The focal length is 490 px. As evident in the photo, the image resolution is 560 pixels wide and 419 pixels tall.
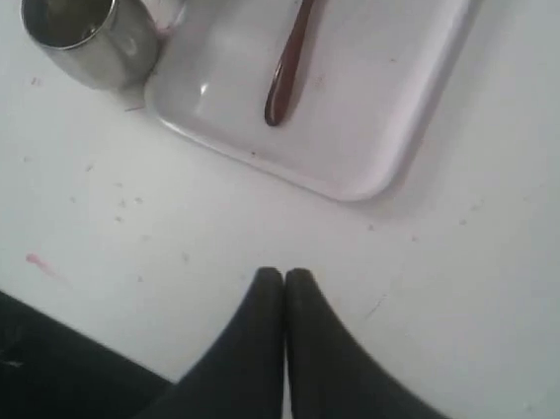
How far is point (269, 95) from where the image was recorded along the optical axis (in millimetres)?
355

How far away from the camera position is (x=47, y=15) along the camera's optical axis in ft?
1.110

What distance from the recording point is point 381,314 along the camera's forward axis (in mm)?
321

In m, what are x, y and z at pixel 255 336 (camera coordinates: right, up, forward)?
(-0.004, -0.023, 0.087)

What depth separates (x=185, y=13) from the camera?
394mm

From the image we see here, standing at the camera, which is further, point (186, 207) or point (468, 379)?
point (186, 207)

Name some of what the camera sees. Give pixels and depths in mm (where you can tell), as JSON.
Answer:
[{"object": "cup", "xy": [84, 30]}, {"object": "tray", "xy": [358, 171], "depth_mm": 345}]

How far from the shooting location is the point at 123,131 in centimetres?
37.8

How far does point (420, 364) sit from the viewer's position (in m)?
0.311

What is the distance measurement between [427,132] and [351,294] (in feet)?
0.414

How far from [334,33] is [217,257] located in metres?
0.192

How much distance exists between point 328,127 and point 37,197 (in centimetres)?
22.9

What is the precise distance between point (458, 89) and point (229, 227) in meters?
0.192

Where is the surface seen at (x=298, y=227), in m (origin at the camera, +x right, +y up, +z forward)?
(0.013, -0.012, 0.342)

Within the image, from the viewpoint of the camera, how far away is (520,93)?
13.47 inches

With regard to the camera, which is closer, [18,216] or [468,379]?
[468,379]

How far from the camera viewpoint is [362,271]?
0.330m
